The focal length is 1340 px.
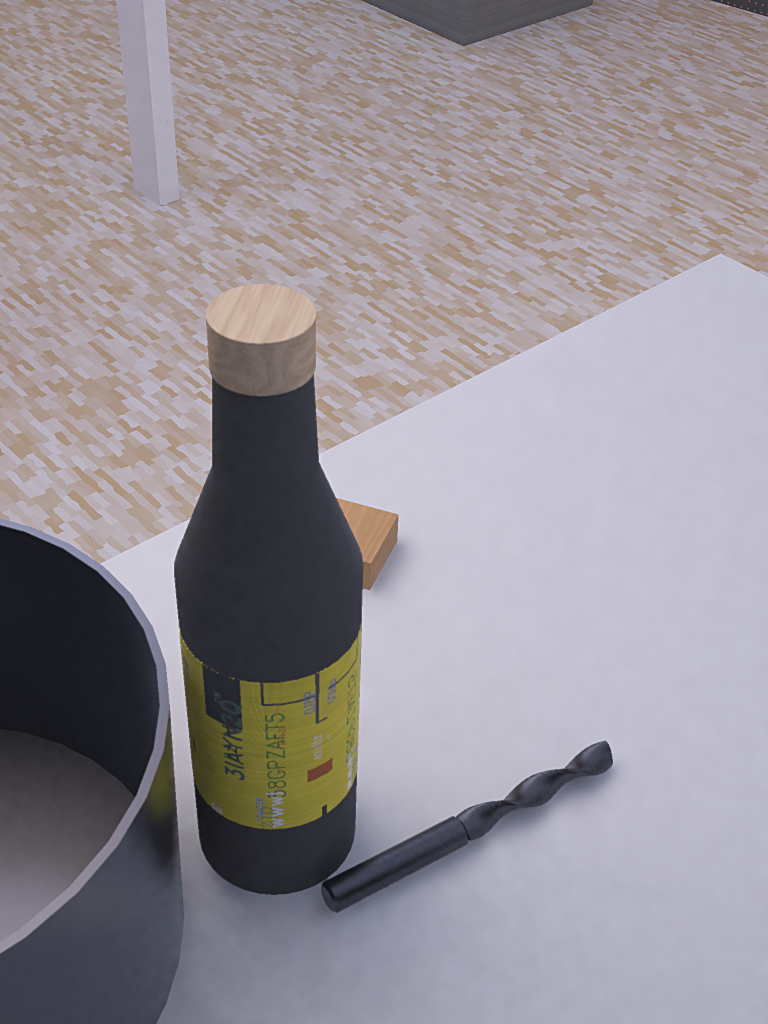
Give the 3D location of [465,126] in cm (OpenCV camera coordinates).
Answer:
(16.5, -78.0, 270.8)

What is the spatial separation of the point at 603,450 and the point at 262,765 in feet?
1.061

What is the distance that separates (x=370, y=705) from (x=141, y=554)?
14.1 cm

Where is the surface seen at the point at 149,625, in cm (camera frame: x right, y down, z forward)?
(-7.6, 3.7, 43.4)

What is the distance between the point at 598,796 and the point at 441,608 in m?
0.119

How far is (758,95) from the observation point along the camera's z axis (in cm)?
287.3

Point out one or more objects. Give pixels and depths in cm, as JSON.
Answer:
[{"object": "bottle", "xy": [270, 611], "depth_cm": 40.0}]

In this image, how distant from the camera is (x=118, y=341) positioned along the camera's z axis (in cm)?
207.6

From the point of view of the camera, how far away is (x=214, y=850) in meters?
0.489

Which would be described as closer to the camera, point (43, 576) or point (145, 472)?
point (43, 576)

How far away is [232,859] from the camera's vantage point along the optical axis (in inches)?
19.04

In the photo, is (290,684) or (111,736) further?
(111,736)

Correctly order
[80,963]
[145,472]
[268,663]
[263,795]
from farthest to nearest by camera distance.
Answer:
[145,472]
[263,795]
[268,663]
[80,963]

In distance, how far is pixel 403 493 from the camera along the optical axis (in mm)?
670

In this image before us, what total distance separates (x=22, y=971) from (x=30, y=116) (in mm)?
2569

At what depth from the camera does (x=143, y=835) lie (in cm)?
38.9

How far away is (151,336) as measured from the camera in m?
2.090

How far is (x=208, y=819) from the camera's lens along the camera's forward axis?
0.480 metres
